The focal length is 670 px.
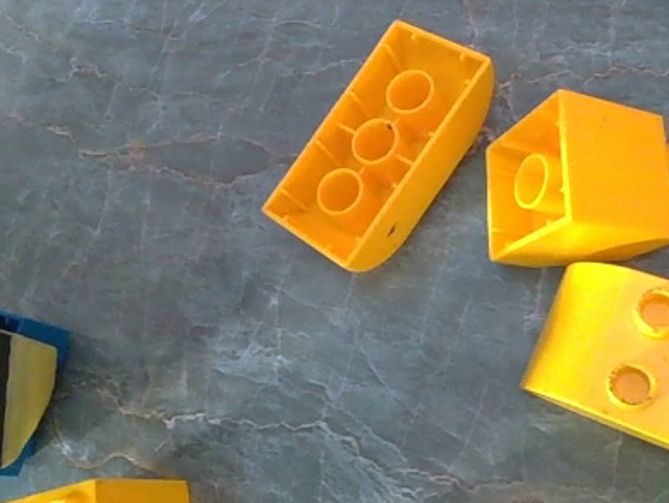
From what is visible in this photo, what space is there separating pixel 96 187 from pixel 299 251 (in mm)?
89

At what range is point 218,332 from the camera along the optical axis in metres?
0.20

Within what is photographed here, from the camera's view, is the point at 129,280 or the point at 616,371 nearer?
the point at 616,371

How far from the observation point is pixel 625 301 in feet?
0.46

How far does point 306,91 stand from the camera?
0.22m

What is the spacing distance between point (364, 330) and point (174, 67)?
0.417 ft

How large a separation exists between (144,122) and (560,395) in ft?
0.56

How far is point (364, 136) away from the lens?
0.584ft

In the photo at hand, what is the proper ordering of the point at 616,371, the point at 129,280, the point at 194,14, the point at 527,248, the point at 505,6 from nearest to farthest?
1. the point at 616,371
2. the point at 527,248
3. the point at 505,6
4. the point at 129,280
5. the point at 194,14

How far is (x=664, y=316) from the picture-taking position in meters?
0.14

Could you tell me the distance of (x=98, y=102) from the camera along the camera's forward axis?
0.838 feet

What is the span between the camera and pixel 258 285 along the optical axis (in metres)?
0.20

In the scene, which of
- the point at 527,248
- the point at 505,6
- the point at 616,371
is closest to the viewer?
the point at 616,371

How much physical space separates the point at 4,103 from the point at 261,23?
12.2 centimetres

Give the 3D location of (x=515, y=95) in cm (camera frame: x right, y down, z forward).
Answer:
(5.0, -4.3, 18.7)

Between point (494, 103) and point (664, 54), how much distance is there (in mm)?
45

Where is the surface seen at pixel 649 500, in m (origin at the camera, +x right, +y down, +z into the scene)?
(0.068, 0.054, 0.144)

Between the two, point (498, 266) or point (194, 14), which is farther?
point (194, 14)

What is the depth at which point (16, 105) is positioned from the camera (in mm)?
275

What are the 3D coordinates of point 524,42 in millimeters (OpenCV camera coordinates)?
(54, -60, 192)

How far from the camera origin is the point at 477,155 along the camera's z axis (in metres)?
0.19

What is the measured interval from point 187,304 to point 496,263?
95 millimetres

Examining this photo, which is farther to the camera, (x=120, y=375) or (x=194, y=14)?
(x=194, y=14)
